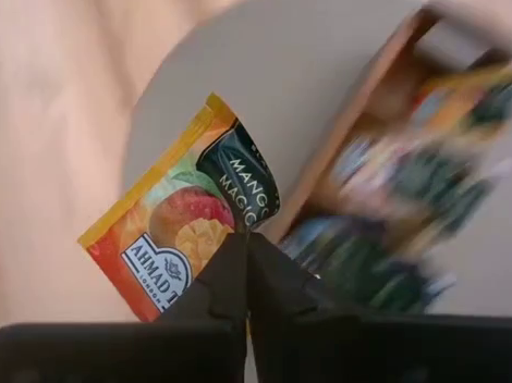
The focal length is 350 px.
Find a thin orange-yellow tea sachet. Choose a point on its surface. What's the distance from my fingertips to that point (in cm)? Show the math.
Where the fingertips would meet: at (243, 249), depth ≈ 10.9 cm
Thin orange-yellow tea sachet: at (204, 196), depth ≈ 12.3 cm
Forward = object depth − fingertip depth = 12.3 − 10.9 = 1.4 cm
Right of the fingertips ≈ -1.2 cm
Down from the fingertips ≈ -1.6 cm
Straight-line distance = √(forward² + right² + down²) = √(1.4² + (-1.2)² + (-1.6)²) = 2.4 cm
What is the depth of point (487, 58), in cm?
24.6
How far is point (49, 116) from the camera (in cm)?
26.5
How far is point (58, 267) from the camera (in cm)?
23.9
